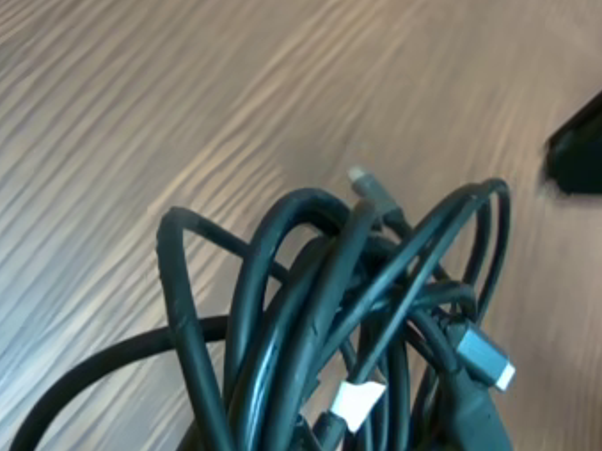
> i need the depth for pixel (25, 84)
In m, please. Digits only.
0.309
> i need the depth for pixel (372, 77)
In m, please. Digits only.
0.448
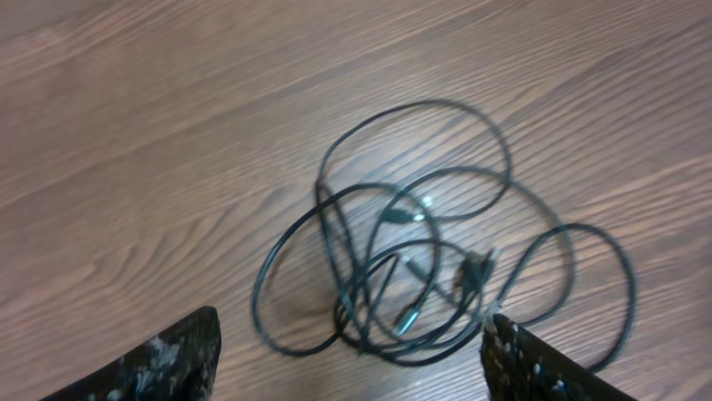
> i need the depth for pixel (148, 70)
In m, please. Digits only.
0.361
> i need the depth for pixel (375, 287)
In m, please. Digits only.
0.318
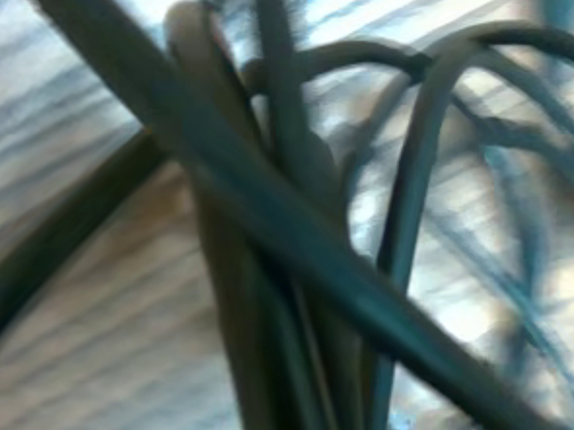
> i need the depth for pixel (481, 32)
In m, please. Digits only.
0.154
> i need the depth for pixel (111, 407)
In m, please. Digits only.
0.146
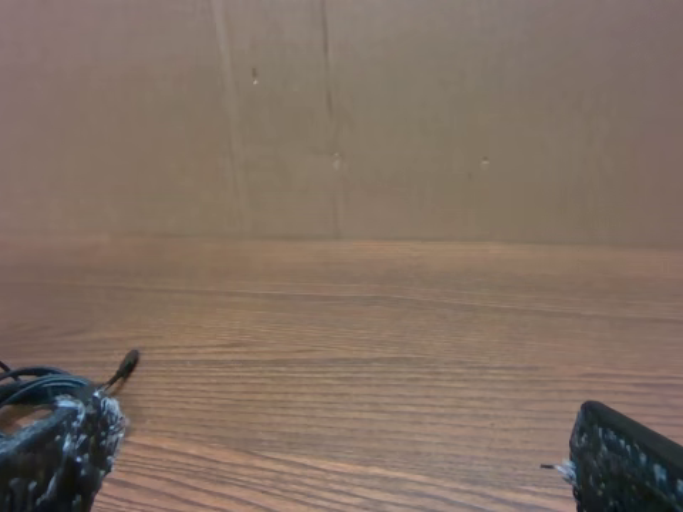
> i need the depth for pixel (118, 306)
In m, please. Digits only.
0.534
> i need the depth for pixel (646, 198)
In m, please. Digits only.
0.549
